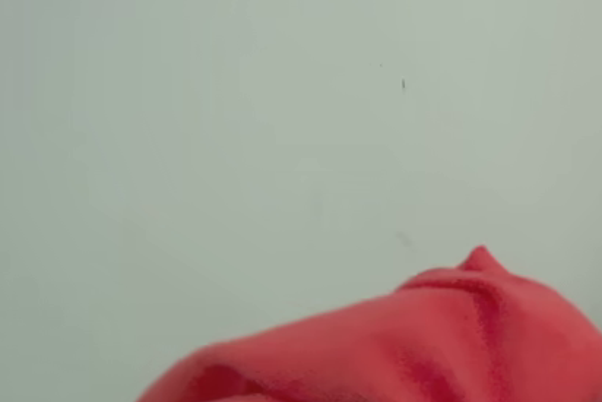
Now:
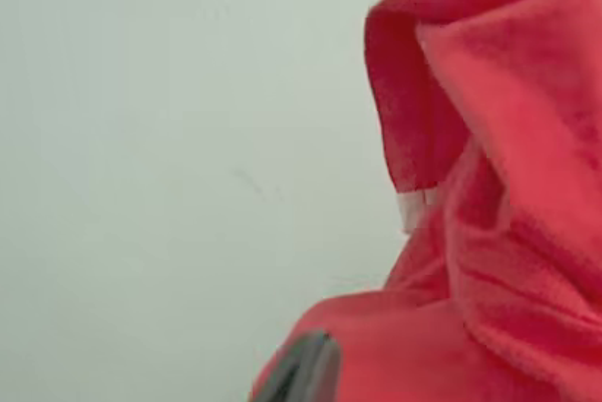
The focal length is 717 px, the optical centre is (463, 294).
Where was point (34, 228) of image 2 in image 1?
[242, 279]
